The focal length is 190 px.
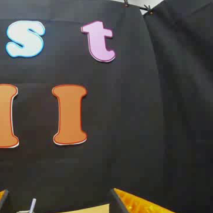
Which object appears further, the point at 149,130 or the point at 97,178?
the point at 149,130

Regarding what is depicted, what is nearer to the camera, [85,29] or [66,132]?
[66,132]

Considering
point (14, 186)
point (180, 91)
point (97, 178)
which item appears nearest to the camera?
point (14, 186)

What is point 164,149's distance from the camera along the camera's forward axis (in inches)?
38.90

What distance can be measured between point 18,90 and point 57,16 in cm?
53.1

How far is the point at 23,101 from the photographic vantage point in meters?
0.734

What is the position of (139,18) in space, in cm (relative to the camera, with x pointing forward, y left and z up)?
(118.7, -26.0, 68.8)

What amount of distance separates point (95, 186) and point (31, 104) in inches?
20.17

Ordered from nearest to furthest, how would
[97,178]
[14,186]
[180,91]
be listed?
[14,186]
[97,178]
[180,91]

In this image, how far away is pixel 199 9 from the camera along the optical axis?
827 millimetres

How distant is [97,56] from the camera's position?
951 mm

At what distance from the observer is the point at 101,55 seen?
964 millimetres

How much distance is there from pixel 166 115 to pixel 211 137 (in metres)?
0.308

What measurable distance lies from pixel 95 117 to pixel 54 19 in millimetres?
631

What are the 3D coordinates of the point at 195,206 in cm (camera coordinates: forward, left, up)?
(74.7, -47.5, -53.5)

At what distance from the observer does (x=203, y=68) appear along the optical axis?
0.848 m

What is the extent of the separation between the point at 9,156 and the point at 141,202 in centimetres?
70.0

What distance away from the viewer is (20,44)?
2.589 ft

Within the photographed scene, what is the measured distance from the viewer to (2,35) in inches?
29.91

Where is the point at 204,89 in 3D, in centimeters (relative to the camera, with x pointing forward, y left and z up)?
(84.1, -47.9, 9.5)

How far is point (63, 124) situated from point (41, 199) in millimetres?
386

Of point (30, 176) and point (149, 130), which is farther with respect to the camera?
point (149, 130)

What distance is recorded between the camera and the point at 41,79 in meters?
0.792
